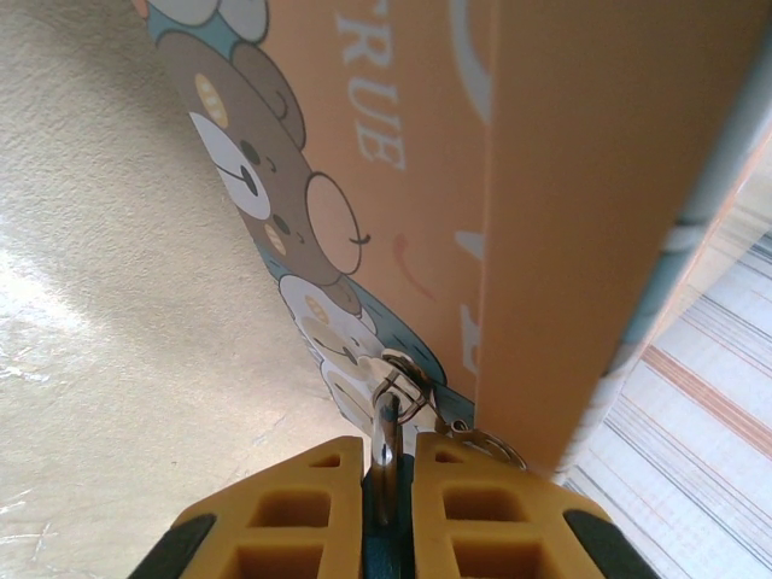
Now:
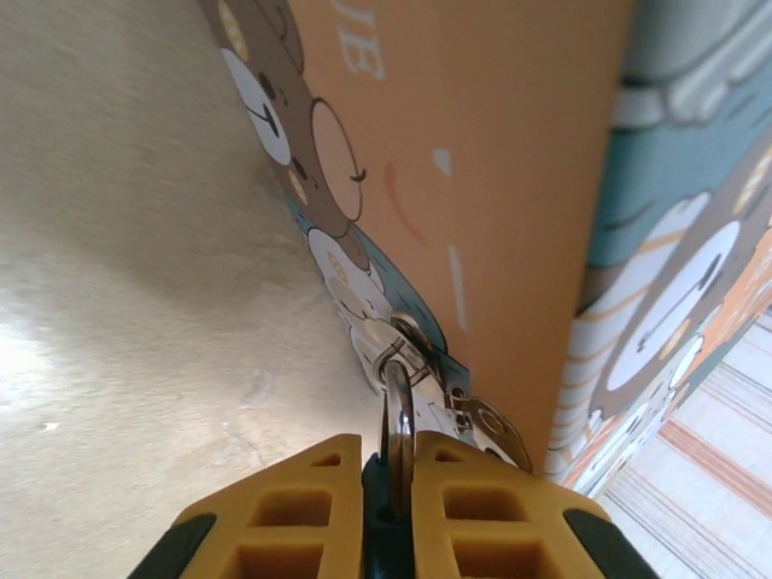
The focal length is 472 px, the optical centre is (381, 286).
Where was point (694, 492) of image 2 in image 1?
[698, 432]
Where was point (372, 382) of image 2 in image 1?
hidden
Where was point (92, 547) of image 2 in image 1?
[246, 381]
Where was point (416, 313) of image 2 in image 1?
moved
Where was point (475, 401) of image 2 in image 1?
on the gripper
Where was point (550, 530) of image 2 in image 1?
on the gripper
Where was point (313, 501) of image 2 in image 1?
on the gripper
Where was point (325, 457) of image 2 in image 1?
on the gripper
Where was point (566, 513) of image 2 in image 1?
on the gripper
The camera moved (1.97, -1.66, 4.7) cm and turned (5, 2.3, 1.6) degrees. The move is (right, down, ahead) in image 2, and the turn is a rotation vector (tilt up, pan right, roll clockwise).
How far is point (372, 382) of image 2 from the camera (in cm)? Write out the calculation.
In image 1: hidden, so can't triangulate
Depth ≈ 15.8 cm
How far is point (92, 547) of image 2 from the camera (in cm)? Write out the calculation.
In image 1: (246, 381)
Lens distortion: small
Without the rotation = (246, 381) rotated by (-5, -2.3, -1.6) degrees = (225, 430)
Parallax in x = 225 - 92 = 133 px
Pixels from centre = 225 - 381 = -156 px
Depth = (focal length × move right - pixels from centre × move ahead) / parallax = (472 × 1.97 - (-156) × 4.7) / 133 = (929.84 - (-733.2)) / 133 = 1663.04 / 133 = 12.5 cm
